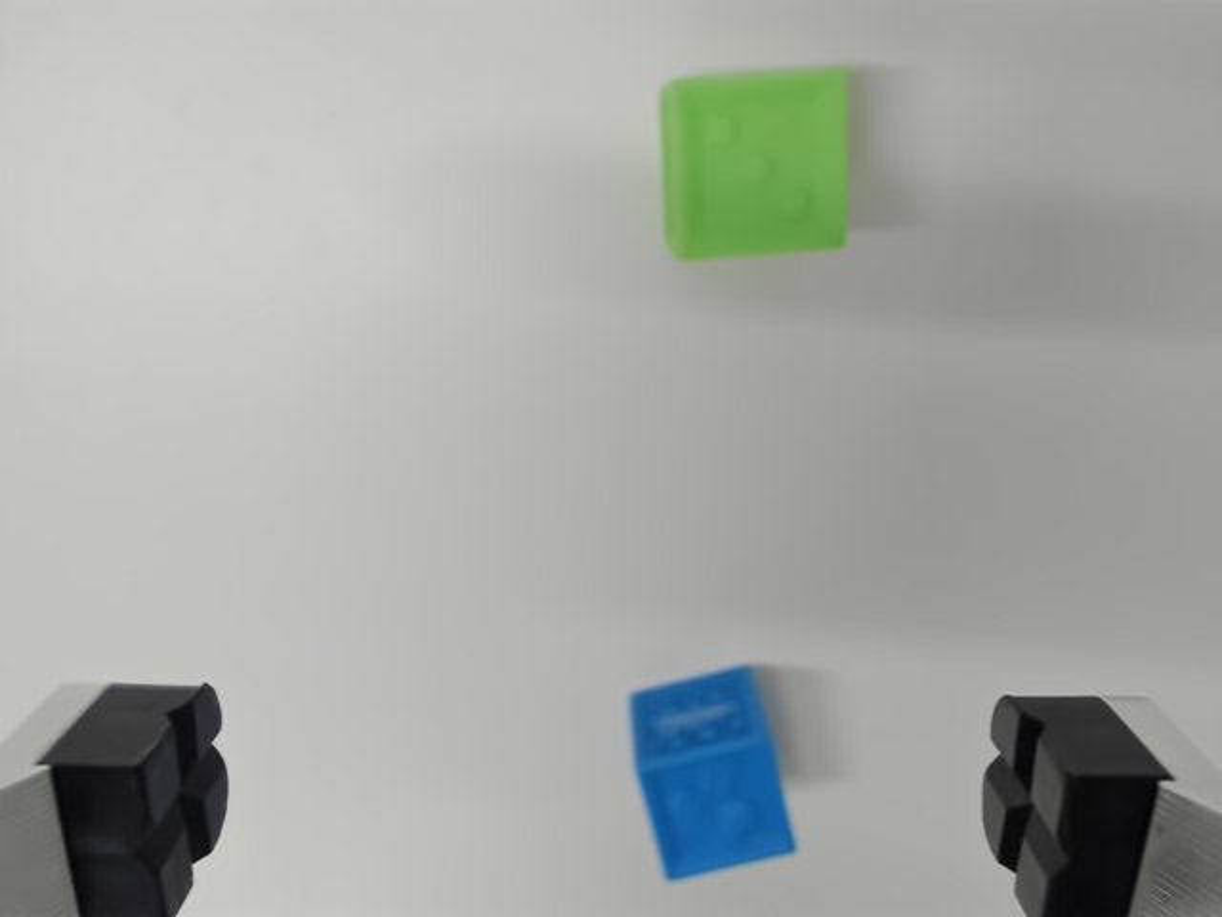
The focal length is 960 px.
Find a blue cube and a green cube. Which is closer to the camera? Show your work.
Blue cube: pixel (707, 759), depth ≈ 36.3 cm
Green cube: pixel (753, 142), depth ≈ 30.3 cm
Depths: 30.3 < 36.3
Closer to the camera: green cube
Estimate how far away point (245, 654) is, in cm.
40.4
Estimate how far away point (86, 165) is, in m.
0.346
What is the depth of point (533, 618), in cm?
40.2
